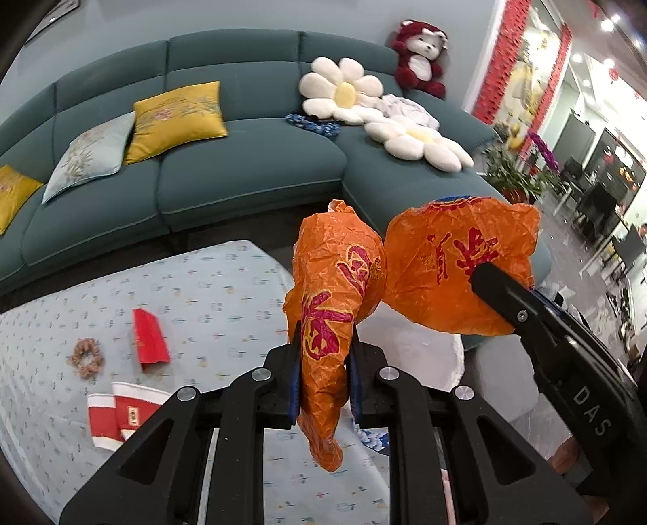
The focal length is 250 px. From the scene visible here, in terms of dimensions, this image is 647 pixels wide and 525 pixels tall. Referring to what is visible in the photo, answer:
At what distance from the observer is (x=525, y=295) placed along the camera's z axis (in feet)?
0.28

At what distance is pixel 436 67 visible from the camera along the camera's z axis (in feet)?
4.04

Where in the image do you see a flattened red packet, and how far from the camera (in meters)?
(150, 336), 0.289 meters

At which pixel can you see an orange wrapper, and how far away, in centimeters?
[336,291], 10.0 centimeters

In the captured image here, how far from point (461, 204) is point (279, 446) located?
33.3 centimetres

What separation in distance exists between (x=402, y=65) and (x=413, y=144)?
0.98 meters

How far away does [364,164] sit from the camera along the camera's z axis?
86.2 cm

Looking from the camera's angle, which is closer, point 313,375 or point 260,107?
point 313,375

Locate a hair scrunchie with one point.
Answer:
(85, 358)

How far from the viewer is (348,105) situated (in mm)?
1169

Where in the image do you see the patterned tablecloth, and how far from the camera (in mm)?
(210, 291), 392 mm

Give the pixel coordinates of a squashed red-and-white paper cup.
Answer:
(121, 414)

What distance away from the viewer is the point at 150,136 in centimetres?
68.5

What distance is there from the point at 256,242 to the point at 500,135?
2.17 meters

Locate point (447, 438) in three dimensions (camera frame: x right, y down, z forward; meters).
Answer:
(0.039, 0.056, 0.057)

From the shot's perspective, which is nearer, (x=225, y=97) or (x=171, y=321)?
(x=171, y=321)

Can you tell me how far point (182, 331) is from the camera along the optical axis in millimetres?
336

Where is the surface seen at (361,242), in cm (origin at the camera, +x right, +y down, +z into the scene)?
(1.8, -0.9, 12.0)

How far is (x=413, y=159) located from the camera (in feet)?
2.80

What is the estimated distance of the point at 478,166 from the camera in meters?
1.51

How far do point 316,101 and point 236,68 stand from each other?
46.4 centimetres
